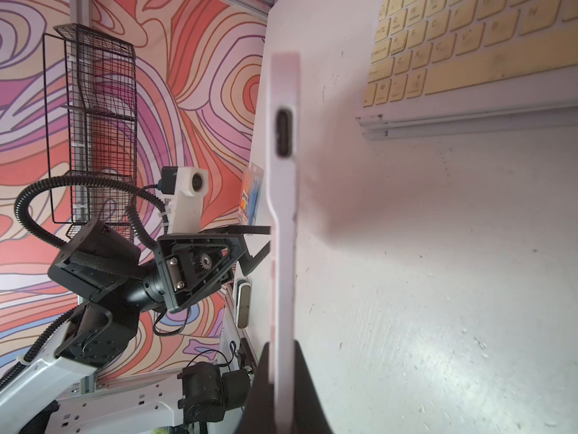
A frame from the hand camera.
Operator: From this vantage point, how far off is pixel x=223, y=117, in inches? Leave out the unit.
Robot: 25.2
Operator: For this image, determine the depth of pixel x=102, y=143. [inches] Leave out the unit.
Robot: 20.6
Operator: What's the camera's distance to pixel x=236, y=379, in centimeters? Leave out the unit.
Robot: 49.8
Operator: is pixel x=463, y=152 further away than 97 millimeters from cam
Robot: yes
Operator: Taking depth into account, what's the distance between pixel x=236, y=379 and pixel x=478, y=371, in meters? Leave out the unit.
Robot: 0.458
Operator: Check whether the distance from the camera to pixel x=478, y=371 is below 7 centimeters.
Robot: no
